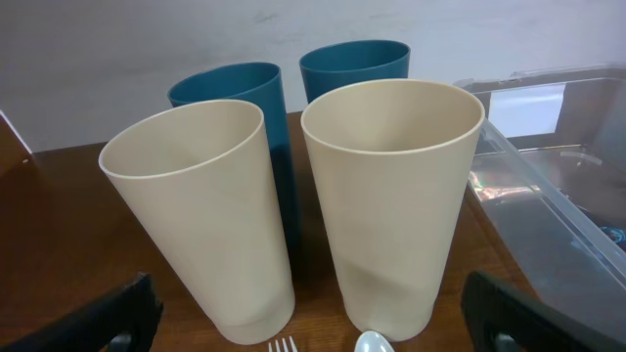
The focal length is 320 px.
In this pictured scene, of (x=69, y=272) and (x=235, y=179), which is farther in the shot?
(x=69, y=272)

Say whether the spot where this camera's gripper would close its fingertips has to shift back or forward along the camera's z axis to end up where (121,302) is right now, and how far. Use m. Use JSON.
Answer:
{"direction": "back", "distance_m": 0.018}

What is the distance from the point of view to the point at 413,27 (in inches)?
19.33

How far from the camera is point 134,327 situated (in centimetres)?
8.2

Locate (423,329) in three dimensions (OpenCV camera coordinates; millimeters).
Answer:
(80, 112, 231)

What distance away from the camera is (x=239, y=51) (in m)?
0.514

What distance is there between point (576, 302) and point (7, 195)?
71.7cm

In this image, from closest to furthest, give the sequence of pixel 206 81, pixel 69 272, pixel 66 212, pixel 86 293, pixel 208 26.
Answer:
pixel 206 81 < pixel 86 293 < pixel 69 272 < pixel 66 212 < pixel 208 26

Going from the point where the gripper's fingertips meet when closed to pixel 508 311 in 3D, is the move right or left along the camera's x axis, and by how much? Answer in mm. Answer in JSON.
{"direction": "right", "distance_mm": 47}

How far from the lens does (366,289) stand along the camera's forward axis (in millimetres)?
197

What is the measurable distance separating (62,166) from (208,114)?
1.666ft

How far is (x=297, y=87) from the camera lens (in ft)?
1.802

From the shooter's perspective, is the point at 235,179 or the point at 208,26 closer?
the point at 235,179

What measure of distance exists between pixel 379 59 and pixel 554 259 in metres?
0.204

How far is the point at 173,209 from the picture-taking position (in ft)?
0.492

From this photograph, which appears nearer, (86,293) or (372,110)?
(372,110)

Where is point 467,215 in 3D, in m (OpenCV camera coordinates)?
(0.154, 0.039, 0.319)

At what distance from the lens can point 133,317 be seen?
0.082 m

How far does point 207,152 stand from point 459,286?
0.729ft

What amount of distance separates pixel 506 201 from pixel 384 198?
163mm

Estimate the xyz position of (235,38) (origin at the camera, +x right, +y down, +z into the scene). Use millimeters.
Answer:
(-126, -219, 501)

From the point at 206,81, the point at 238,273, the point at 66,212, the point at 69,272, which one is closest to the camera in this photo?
the point at 238,273

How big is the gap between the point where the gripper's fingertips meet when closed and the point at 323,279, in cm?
19.6

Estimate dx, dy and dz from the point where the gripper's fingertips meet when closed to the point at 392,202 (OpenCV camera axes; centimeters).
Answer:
(3.6, -2.2, 4.9)

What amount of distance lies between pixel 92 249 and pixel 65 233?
69 mm

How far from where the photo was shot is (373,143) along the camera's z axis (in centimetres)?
21.3

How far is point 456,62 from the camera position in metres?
0.521
